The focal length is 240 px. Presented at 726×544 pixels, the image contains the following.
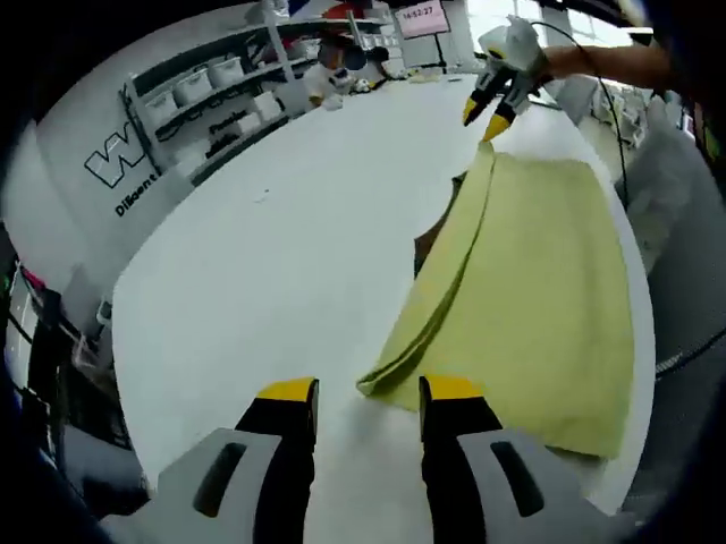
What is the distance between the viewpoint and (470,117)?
0.29m

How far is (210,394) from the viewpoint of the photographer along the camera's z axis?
0.17 meters

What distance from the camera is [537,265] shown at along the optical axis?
0.17m

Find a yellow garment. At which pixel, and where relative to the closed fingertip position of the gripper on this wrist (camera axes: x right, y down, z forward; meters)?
[521, 272], offset (0.130, -0.050, 0.048)

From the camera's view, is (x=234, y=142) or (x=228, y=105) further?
(x=228, y=105)

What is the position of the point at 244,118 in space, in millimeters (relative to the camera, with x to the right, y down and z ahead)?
(-1194, -1480, 1743)

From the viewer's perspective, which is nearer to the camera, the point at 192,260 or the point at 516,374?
the point at 516,374

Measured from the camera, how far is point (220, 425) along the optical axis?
152 mm

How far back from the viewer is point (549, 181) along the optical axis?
233mm

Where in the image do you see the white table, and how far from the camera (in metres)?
(250, 272), 0.269 metres

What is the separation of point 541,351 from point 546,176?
249 mm

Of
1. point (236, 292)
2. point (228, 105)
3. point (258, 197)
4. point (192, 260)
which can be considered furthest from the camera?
point (228, 105)

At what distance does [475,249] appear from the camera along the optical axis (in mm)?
200

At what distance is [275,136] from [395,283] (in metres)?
0.93

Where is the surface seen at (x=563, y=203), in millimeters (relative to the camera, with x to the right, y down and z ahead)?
(228, -80, 205)

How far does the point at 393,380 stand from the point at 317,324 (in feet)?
0.27

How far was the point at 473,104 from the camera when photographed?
271 millimetres

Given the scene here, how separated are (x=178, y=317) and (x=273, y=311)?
0.18 m

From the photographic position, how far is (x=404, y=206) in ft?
0.88
